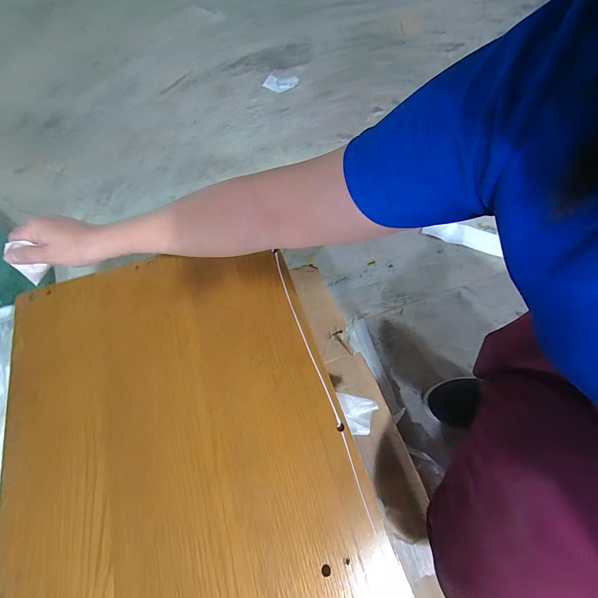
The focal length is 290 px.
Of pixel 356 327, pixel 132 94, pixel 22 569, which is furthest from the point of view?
pixel 132 94

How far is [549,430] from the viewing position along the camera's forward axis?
0.32 m

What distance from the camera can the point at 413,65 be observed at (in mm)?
1160

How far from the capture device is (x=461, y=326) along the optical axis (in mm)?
654

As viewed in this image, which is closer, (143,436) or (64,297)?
(143,436)

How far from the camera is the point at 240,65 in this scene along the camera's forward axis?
1165 millimetres

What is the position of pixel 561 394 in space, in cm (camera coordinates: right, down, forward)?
(31.4, 11.5, 34.4)

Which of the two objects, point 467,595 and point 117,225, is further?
point 117,225

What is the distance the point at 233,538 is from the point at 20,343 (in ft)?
1.26

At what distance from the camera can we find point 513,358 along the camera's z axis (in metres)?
0.37

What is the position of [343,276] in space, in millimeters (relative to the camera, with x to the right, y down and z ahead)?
(110, -55, 715)

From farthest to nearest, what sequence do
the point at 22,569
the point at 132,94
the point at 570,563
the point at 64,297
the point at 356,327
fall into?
the point at 132,94
the point at 356,327
the point at 64,297
the point at 22,569
the point at 570,563

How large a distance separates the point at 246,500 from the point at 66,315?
0.35m

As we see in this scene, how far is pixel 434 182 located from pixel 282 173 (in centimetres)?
14.0

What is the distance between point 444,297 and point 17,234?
2.518 feet

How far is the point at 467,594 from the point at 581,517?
12.4 cm

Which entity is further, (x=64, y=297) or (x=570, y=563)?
(x=64, y=297)

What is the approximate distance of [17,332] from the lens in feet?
1.34

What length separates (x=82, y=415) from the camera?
0.36 meters

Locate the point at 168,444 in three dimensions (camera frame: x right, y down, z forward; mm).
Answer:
(-156, 175, 344)

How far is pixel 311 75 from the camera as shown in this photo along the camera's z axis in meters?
1.11

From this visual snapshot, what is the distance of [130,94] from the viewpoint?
1085mm

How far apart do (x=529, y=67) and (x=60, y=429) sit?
0.53 meters
